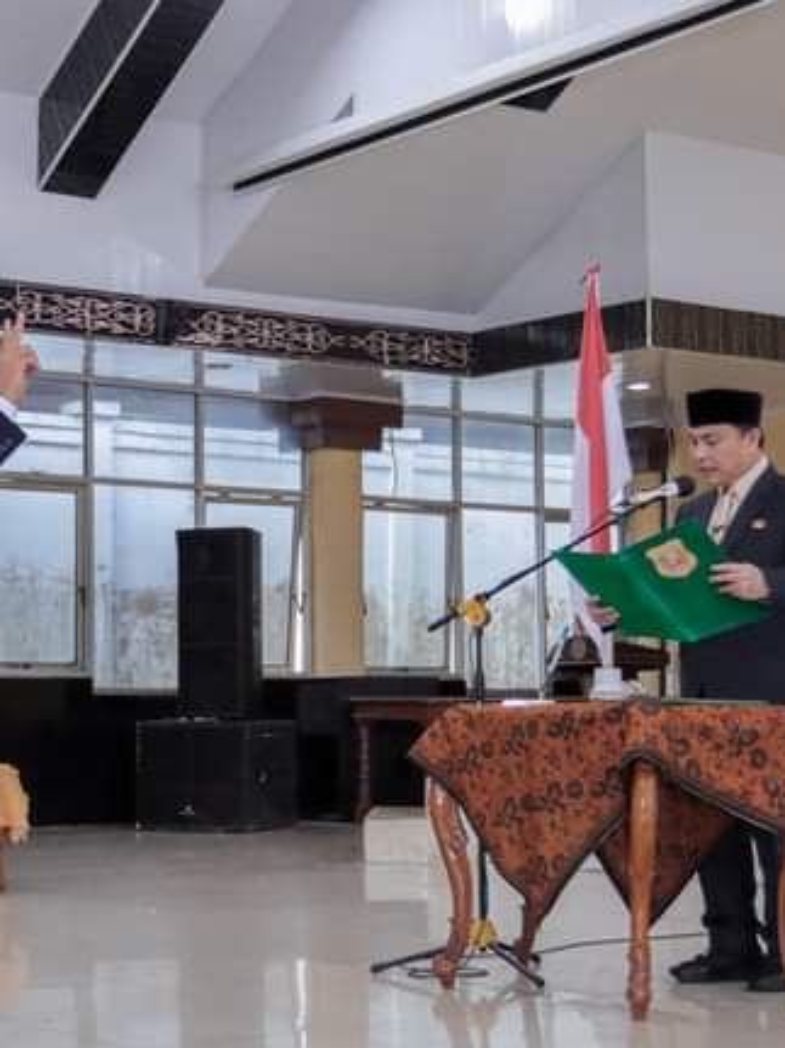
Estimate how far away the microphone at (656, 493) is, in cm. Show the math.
Edge pixels: (617, 506), (696, 481)
Actual span parallel to the image plane ≈ 17.5 cm
Span in pixels = √((696 - 617)² + (506 - 481)²) = 83 px
Focal length ≈ 1950 px
Depth = focal length · actual span / span in pixels = 1950 · 17.5 / 83 = 411.1 cm
